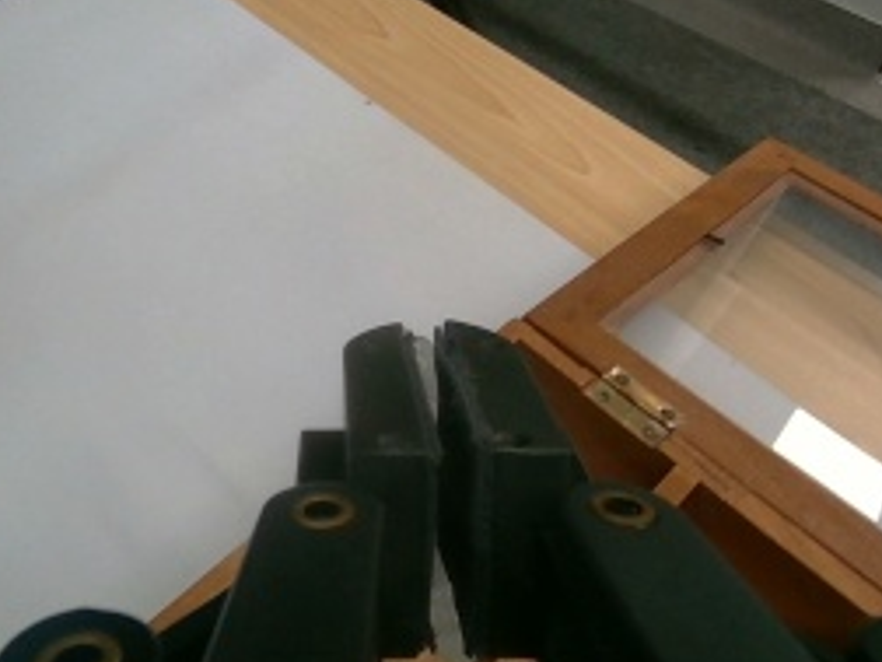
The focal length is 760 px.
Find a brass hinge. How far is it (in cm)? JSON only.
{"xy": [638, 404], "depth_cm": 21.5}
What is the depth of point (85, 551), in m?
0.246
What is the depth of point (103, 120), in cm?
35.7
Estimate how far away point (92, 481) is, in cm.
25.9
